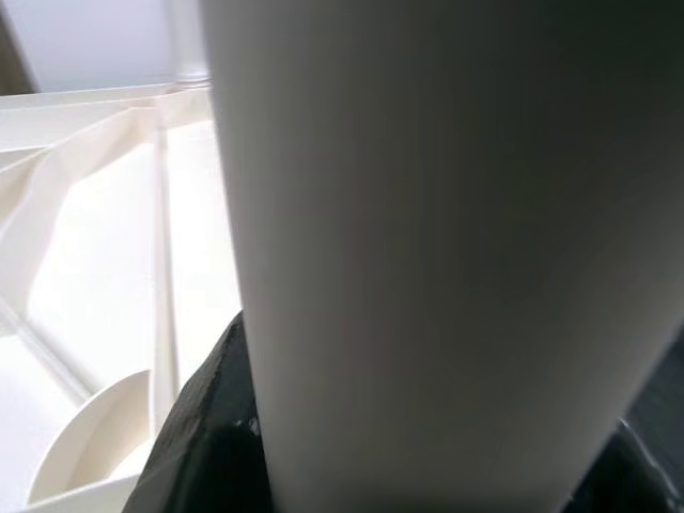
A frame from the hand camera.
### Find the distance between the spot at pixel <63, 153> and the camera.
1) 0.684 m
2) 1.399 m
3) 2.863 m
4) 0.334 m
4) 0.334 m

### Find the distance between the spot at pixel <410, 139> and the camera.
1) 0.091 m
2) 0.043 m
2) 0.043 m

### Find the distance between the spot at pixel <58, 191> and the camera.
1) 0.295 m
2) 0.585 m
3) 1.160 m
1) 0.295 m

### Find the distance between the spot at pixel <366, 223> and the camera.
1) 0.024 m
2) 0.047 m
2) 0.047 m

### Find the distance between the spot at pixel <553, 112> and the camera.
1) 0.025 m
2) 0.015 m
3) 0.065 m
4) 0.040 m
4) 0.040 m

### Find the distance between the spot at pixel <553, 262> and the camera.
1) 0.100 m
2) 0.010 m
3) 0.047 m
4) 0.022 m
3) 0.047 m

